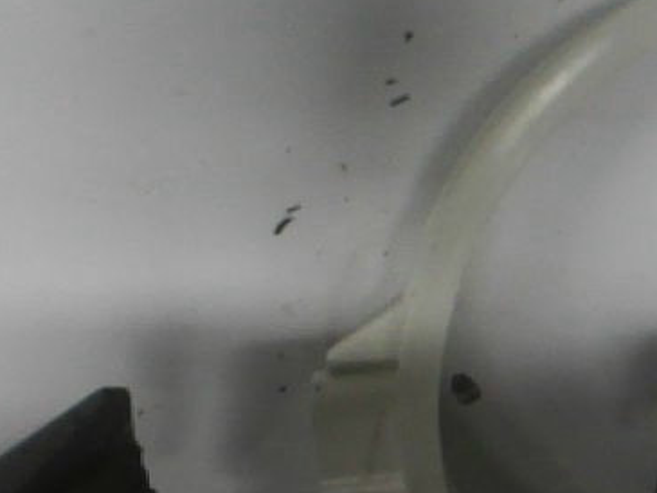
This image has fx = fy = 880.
The image puts the point at (x=141, y=18) at a depth of 5.3 in.
The camera sees the point at (x=243, y=319) at a depth of 5.5 in.
Relative to the camera, the point at (x=504, y=436) sits at a depth of 5.5 in.
The image puts the point at (x=193, y=182) at a depth of 5.4 in.
